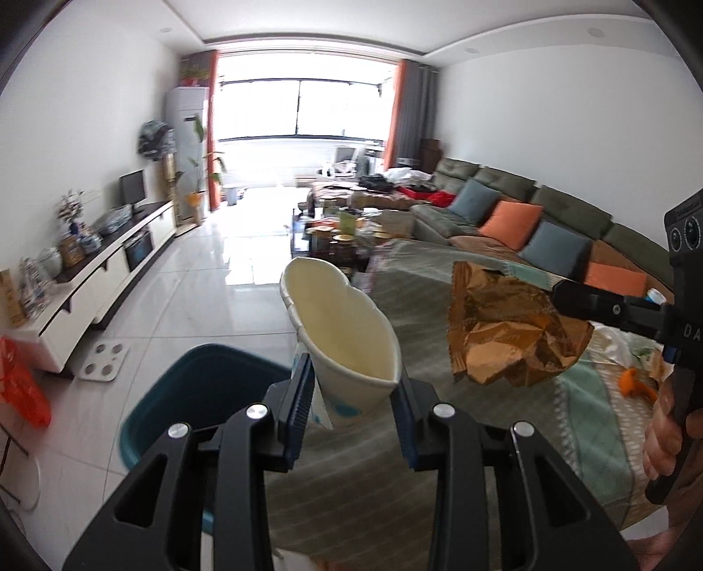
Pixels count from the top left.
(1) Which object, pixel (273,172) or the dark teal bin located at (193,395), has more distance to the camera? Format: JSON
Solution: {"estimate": "pixel (273,172)"}
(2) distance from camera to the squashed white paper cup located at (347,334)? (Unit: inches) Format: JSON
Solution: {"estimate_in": 4.5}
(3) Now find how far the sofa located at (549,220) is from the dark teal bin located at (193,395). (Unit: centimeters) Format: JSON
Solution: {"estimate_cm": 195.9}
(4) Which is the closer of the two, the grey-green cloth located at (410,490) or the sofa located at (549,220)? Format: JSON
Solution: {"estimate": "grey-green cloth"}
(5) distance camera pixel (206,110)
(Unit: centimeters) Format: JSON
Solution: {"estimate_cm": 221.4}
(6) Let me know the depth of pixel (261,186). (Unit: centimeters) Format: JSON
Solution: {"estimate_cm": 402.6}
